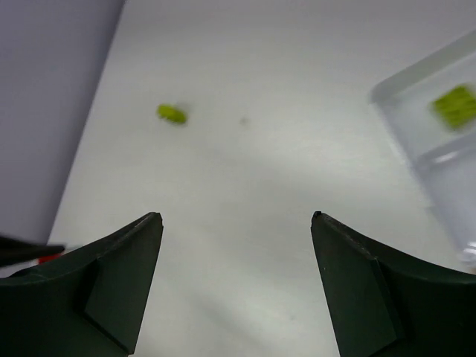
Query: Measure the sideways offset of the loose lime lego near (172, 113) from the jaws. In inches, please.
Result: 4.3in to the left
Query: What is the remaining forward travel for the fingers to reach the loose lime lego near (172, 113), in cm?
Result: approx. 33.1cm
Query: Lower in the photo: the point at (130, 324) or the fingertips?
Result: the point at (130, 324)
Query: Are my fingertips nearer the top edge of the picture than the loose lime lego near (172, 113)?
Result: no
